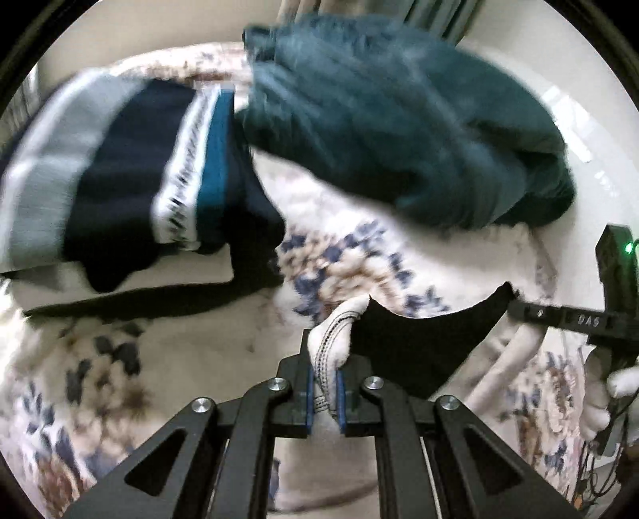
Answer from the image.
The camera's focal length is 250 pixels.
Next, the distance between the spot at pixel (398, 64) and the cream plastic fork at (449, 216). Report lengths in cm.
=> I don't see any cream plastic fork in this image.
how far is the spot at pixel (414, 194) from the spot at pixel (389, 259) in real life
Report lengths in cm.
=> Best guess: 11.2 cm.
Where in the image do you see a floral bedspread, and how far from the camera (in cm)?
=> (159, 352), 15.8 cm
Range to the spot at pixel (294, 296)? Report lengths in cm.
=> Estimated at 22.3 cm.
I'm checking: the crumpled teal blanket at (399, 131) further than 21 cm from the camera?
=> yes
